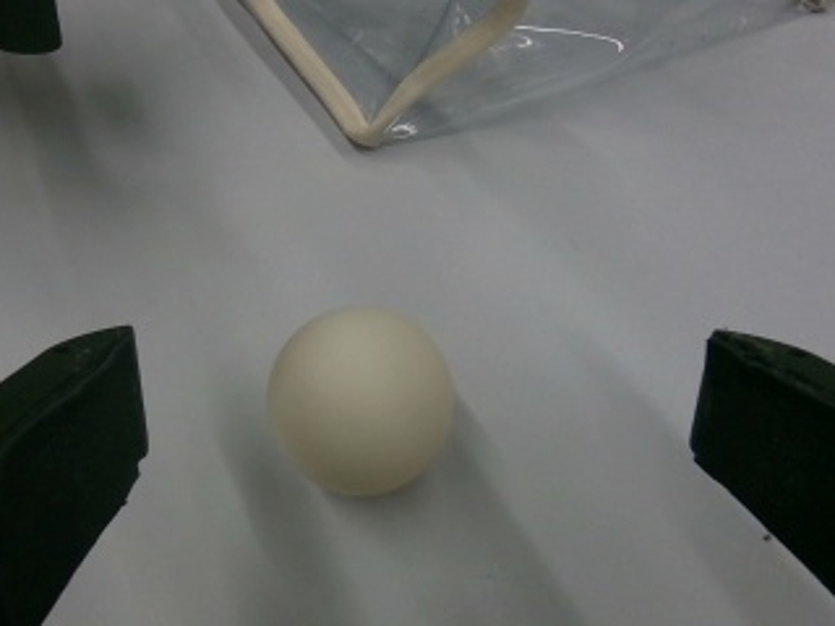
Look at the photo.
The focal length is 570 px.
Q1. Does the ball at [361, 400] fit in 0.02 metres of space side to side? Return a boolean.
A1. false

Q2. Find the depth of the ball at [361, 400]. Report lengths in metres.
A2. 0.107 metres or so.

